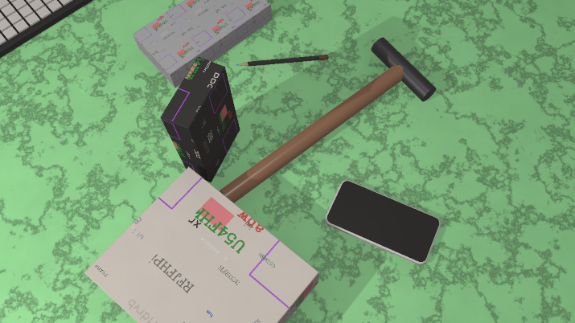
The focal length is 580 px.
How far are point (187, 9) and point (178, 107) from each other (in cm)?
26.7

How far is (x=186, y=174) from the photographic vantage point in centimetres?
73.7

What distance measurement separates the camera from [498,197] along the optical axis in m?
0.772

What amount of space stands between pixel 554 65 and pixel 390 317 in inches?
17.77

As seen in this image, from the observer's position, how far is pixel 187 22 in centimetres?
85.6

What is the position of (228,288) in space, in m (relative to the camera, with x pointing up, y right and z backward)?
(-0.147, -0.068, -0.678)

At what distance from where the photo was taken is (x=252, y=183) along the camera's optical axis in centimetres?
76.9

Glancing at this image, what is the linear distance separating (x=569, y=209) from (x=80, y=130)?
67.8cm

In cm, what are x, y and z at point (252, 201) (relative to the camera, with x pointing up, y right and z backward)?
(-5.3, -4.7, -78.1)

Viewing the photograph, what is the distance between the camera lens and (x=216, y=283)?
0.681 meters

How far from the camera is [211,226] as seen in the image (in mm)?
709

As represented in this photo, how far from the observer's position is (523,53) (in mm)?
861

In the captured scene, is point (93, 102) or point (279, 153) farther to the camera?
point (93, 102)

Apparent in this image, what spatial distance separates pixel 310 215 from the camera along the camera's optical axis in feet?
2.528

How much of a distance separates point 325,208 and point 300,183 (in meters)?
0.049
